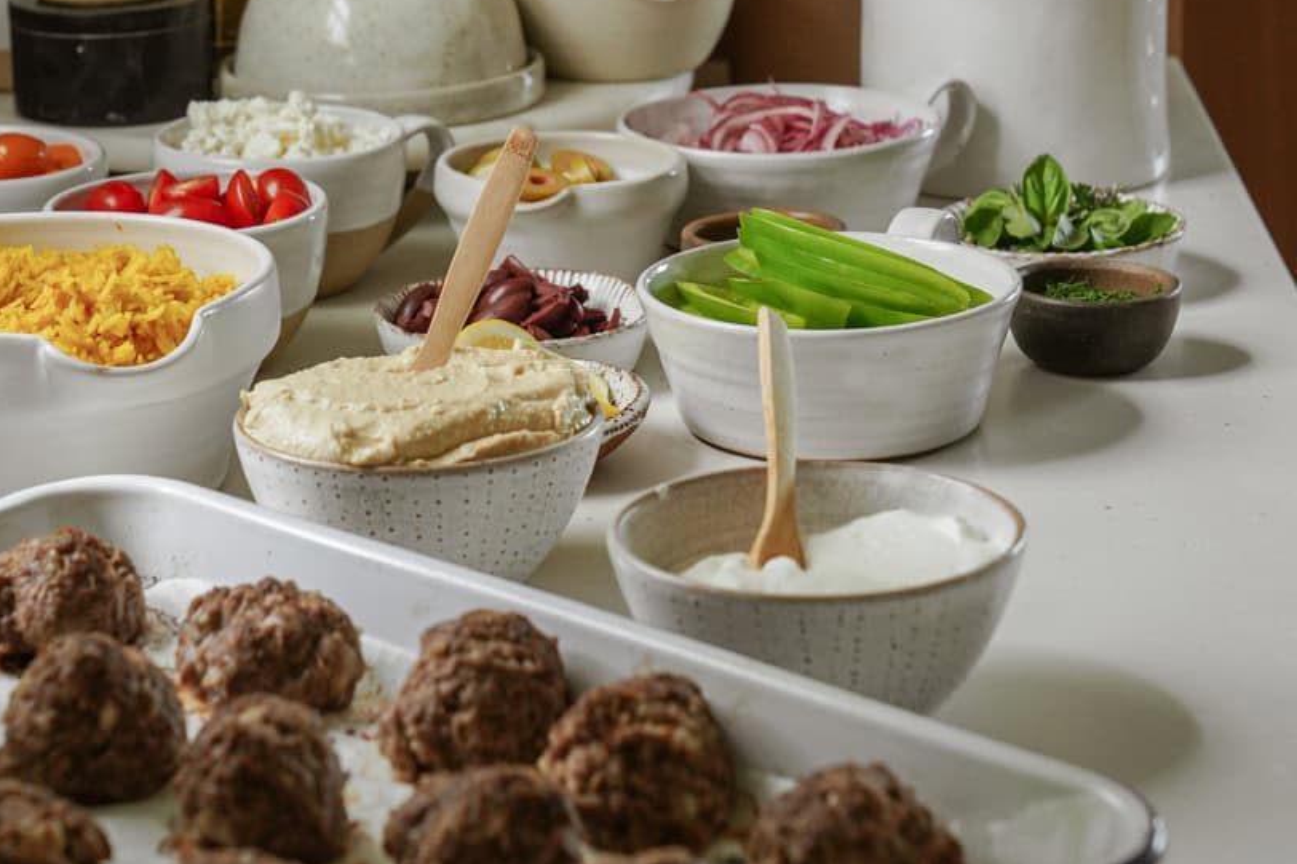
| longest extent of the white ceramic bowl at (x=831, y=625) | 11.4 cm |
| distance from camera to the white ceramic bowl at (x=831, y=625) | 107.2 cm |
